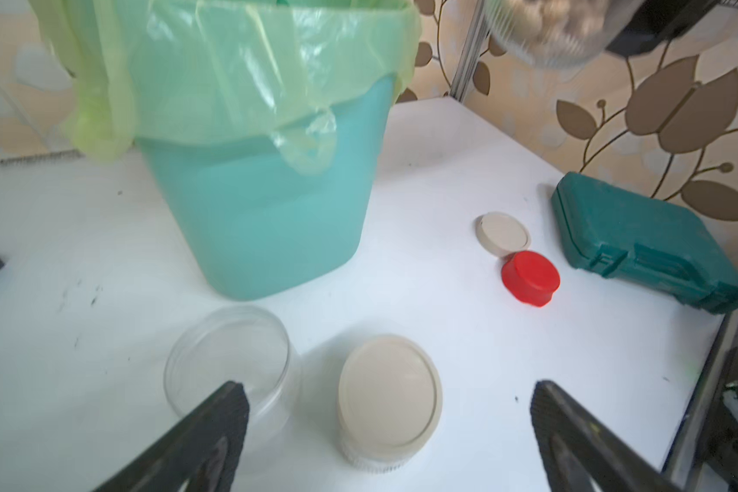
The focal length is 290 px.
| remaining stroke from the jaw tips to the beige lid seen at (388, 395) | 3.0 inches |
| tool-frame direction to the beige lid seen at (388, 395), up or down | down |
